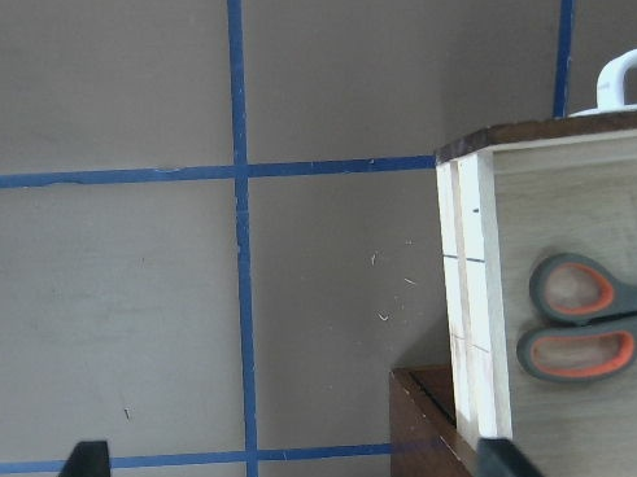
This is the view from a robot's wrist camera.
Test item: indicate whether the scissors is located left or right of the gripper.
(A) left (B) right
B
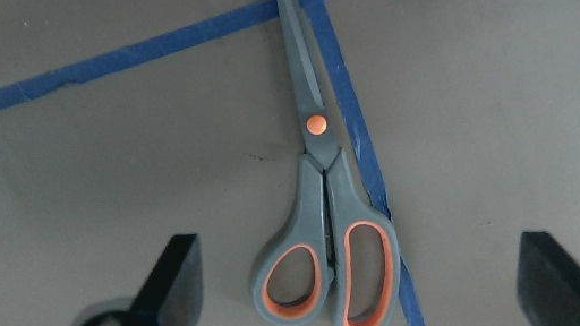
Test item: indicate whether the scissors is located left or right of the gripper.
(A) left (B) right
A
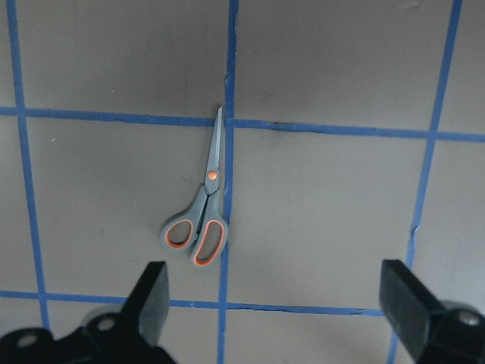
Test item: indicate whether the scissors is located left or right of the gripper.
(A) right (B) left
B
